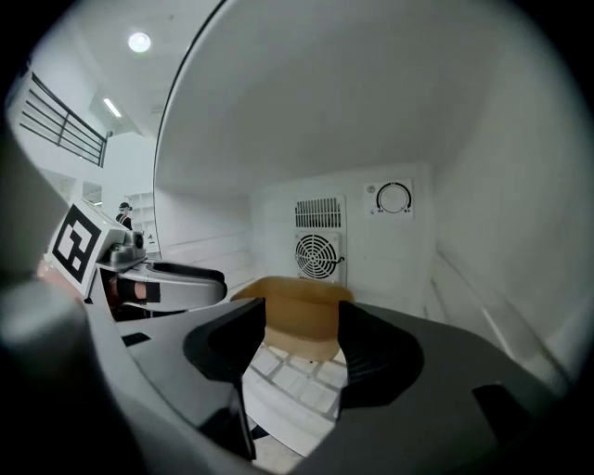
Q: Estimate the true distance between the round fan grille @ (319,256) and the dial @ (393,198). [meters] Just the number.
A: 0.138
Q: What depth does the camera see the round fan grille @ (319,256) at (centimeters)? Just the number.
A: 22.8
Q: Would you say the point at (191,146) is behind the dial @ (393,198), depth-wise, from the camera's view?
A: no
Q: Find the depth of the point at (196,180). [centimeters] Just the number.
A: 18.2
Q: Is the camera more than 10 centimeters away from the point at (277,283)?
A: yes
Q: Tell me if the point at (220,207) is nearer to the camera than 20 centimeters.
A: no
